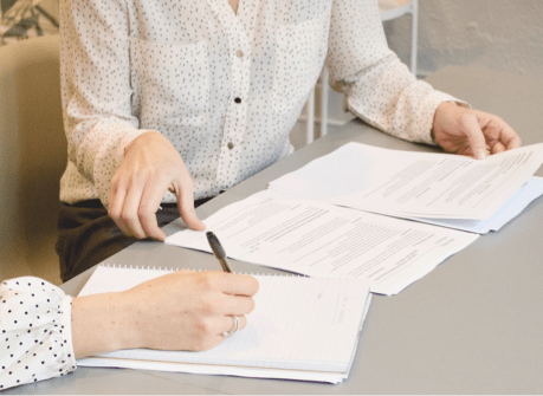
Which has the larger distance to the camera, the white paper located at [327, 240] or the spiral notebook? the white paper
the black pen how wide 9mm
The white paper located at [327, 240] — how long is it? 293mm
